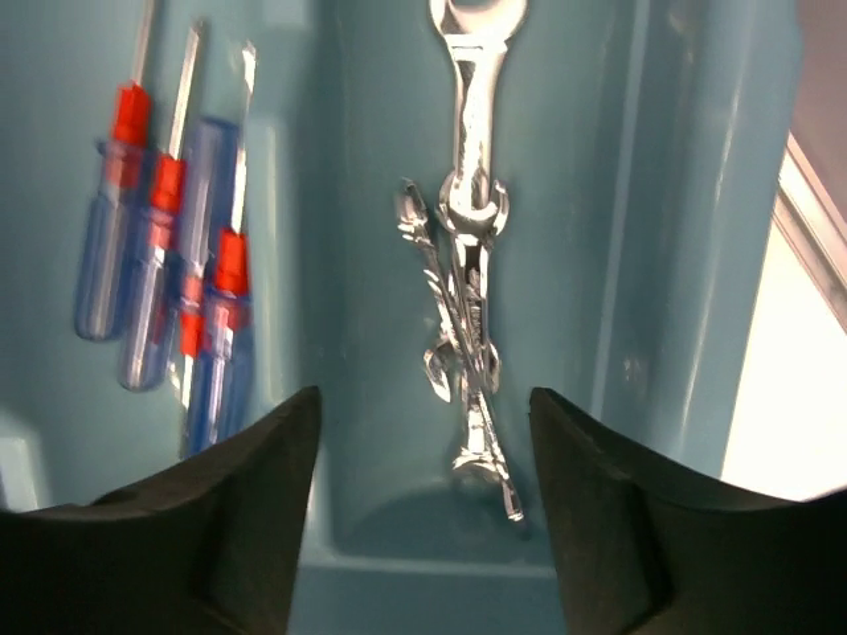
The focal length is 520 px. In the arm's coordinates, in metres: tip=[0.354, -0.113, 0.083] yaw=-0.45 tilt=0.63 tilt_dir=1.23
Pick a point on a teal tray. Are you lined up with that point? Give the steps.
Teal tray: pixel (642, 119)
Where the gripper would land if it went straight down: (440, 330)
Offset right in the picture ≈ 0.066 m
Offset up in the picture ≈ 0.081 m
Picture right, in the arm's axes = (cos(yaw), sin(yaw)) = (cos(-0.45), sin(-0.45)) = (0.900, -0.435)
Picture up, in the arm's axes = (-sin(yaw), cos(yaw)) = (0.435, 0.900)
Move = offset right × picture right + offset up × picture up = 0.066 × (0.900, -0.435) + 0.081 × (0.435, 0.900) = (0.095, 0.044) m
Target = tip + move = (0.354, -0.113) + (0.095, 0.044) = (0.449, -0.069) m
Distance to move = √(0.095² + 0.044²) = 0.105 m
Lined up (within 0.02 m)? 0.105 ≥ 0.02, so no
